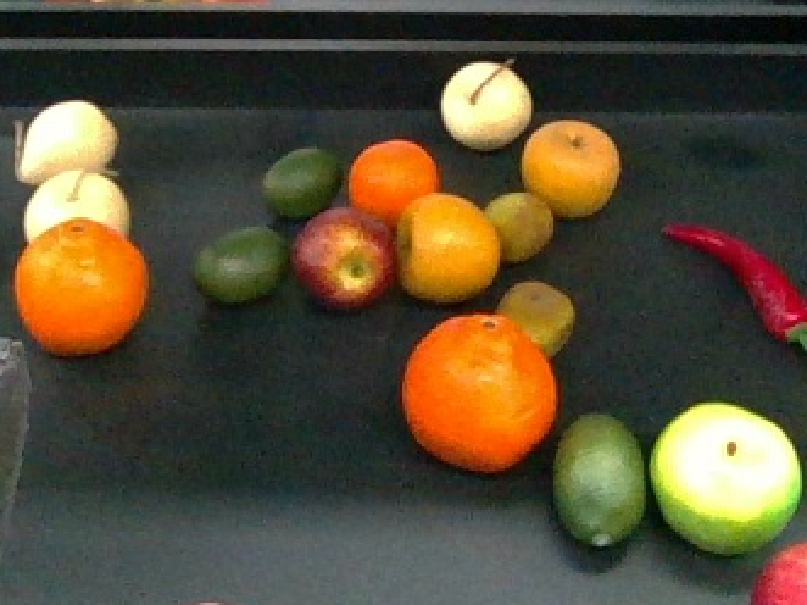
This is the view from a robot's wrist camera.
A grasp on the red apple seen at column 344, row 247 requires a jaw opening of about 8.0 centimetres.
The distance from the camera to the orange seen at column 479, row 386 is 59.0 centimetres.
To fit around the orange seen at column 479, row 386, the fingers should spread 9.4 centimetres.
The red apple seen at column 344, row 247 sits 73.2 centimetres from the camera.
